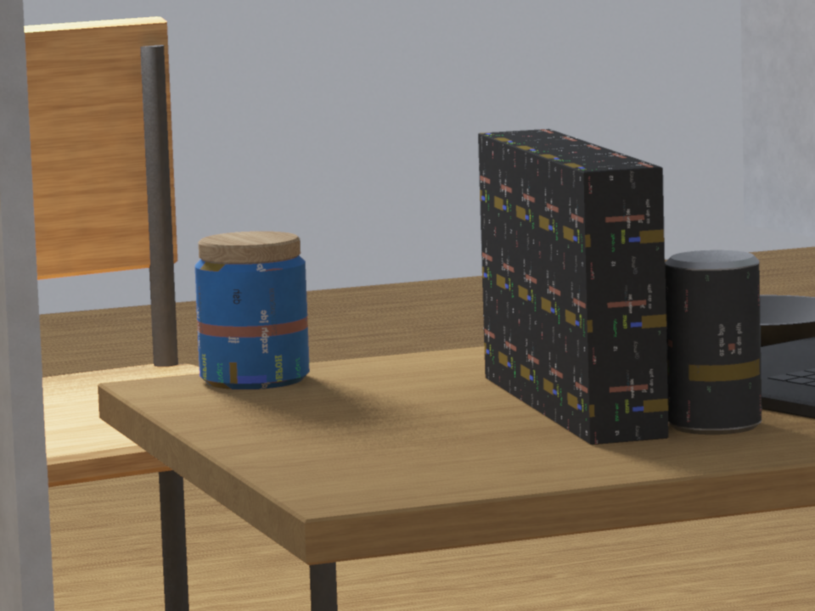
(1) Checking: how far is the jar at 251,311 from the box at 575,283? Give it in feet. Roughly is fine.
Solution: They're about 1 ft apart.
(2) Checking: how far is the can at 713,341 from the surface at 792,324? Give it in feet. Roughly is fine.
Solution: They're about 1 ft apart.
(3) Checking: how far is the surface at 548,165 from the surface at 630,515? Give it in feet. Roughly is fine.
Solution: They're about 1 ft apart.
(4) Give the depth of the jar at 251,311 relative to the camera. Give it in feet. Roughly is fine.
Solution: The jar at 251,311 sits about 8 ft away.
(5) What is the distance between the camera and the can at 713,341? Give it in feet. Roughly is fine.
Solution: That's 7 ft.
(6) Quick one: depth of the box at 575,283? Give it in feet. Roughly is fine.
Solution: I'd say 7 ft.
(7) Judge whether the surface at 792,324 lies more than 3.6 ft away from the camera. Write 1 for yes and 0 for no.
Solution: 1
